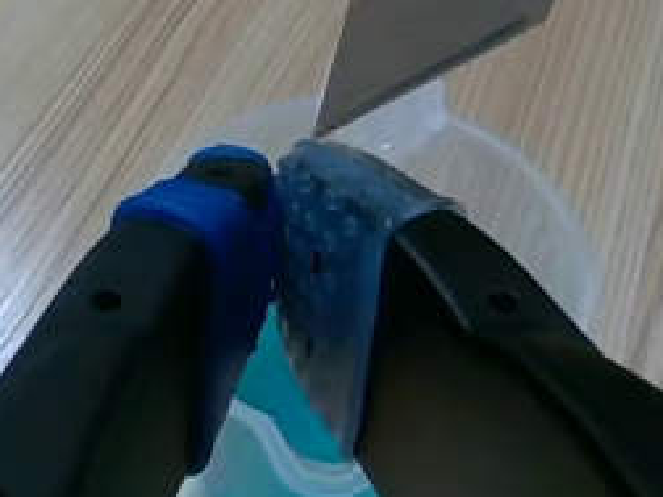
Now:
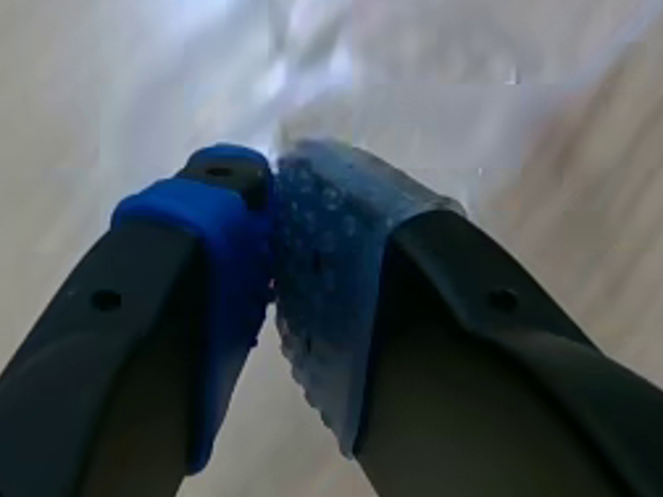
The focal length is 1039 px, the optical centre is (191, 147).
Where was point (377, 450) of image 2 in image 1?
on the gripper
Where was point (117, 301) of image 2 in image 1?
on the gripper
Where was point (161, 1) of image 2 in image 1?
out of view
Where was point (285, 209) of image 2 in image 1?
on the gripper
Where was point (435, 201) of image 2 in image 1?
on the gripper
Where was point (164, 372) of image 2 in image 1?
on the gripper
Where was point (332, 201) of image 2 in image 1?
on the gripper
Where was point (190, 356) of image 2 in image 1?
on the gripper
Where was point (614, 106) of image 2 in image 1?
out of view
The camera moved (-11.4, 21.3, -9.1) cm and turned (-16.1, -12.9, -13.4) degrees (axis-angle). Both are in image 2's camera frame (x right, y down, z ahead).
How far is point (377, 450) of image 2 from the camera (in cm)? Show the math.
Same point in image 1: it moves with the camera, so can't triangulate
Depth by eye ≈ 10.2 cm
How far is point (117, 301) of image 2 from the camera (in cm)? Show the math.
Same point in image 1: it moves with the camera, so can't triangulate
Depth by eye ≈ 8.9 cm
